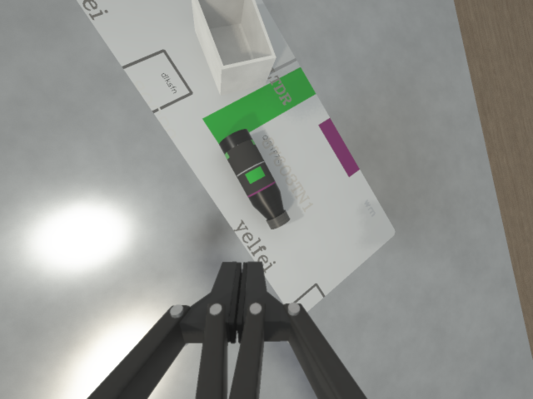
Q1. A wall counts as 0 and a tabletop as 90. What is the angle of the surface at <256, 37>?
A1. 0 degrees

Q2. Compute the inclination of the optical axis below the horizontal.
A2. 76 degrees

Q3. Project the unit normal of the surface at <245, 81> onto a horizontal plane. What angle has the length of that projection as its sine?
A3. 90 degrees

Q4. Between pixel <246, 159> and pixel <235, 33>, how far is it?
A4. 19.1 centimeters

